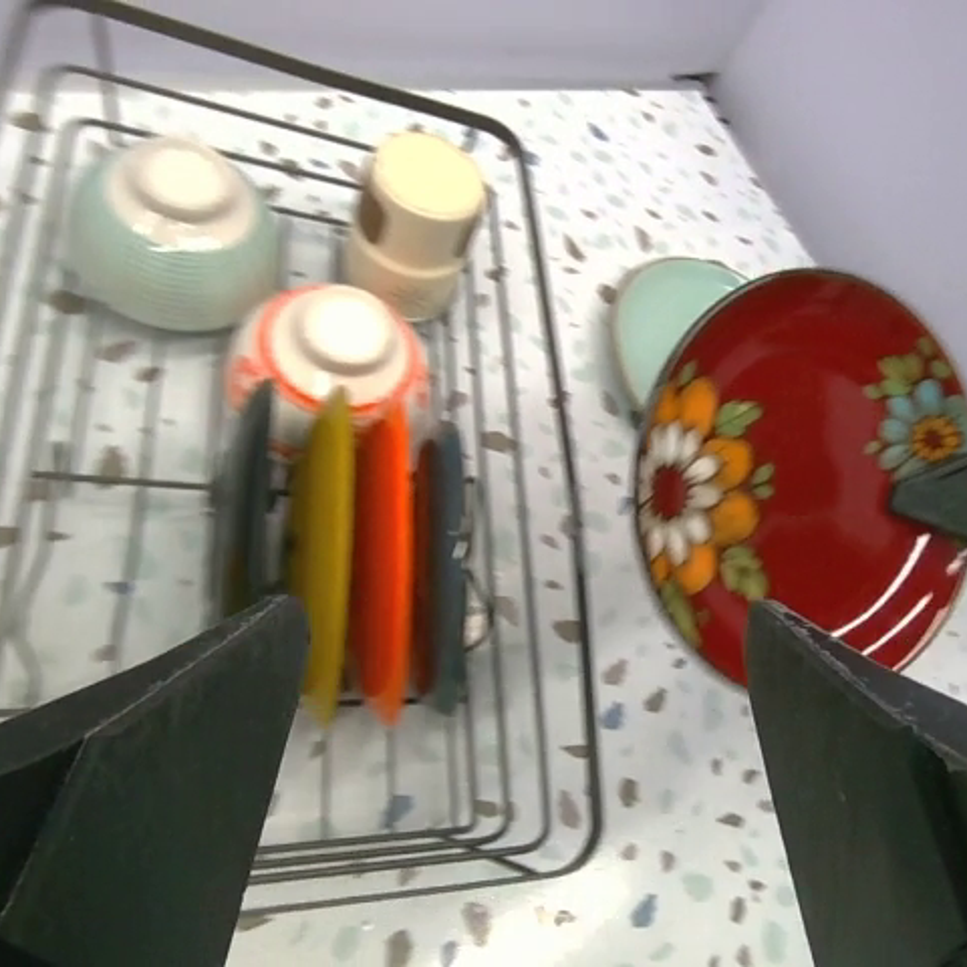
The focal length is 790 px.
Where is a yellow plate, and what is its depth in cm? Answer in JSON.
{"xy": [319, 524], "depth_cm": 28.8}
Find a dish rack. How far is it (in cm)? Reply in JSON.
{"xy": [67, 424], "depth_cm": 39.5}
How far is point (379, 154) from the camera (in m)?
0.42
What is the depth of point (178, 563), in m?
0.39
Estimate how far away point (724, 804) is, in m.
0.47
